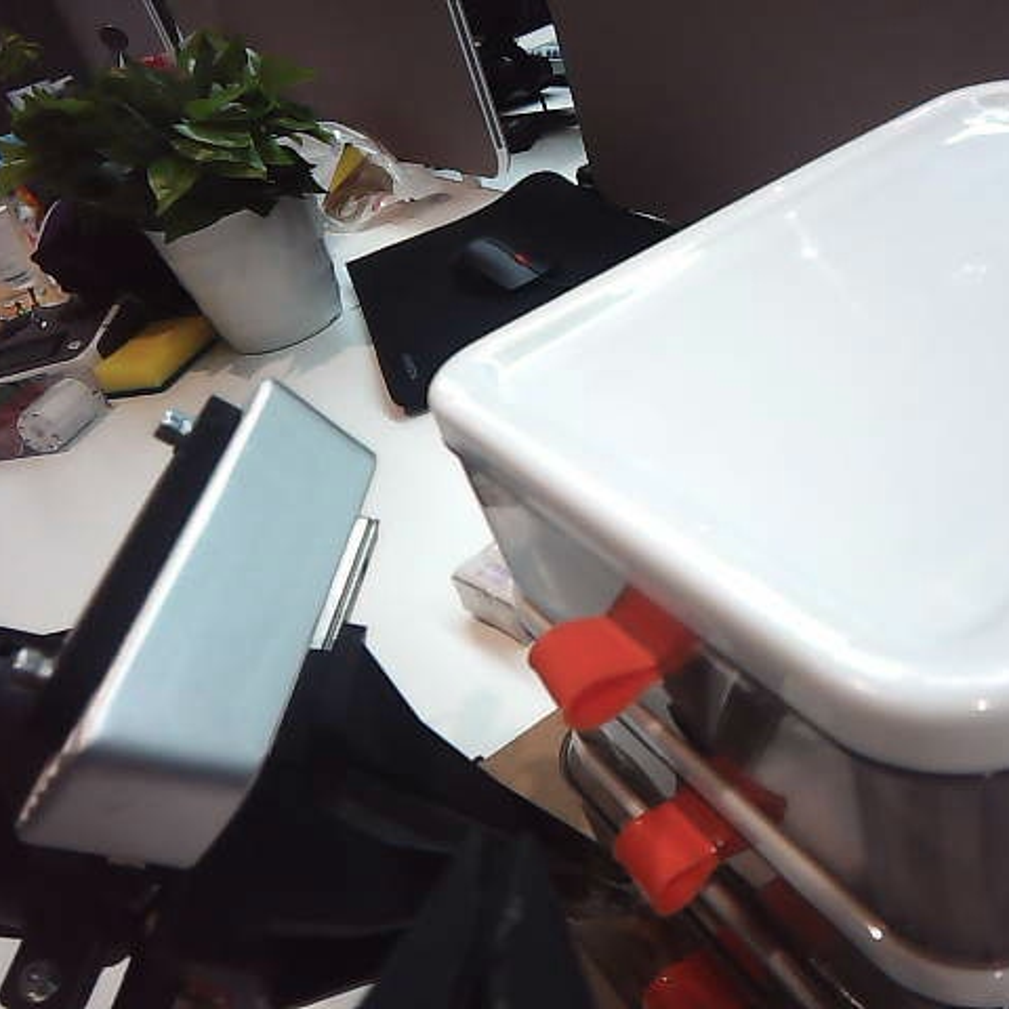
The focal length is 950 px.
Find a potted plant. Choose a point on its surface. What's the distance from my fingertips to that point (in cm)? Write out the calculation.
Where the fingertips would meet: pixel (505, 873), depth ≈ 9.6 cm
Potted plant: pixel (173, 146), depth ≈ 77.9 cm
Ahead = object depth - fingertip depth = 77.9 - 9.6 = 68.3 cm
Right of the fingertips ≈ -33.2 cm
Down from the fingertips ≈ -32.5 cm
Straight-line distance = √(ahead² + right² + down²) = √(68.3² + (-33.2)² + (-32.5)²) = 82.6 cm
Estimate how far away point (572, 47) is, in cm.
89.5
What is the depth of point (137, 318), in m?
1.010
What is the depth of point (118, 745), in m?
0.115
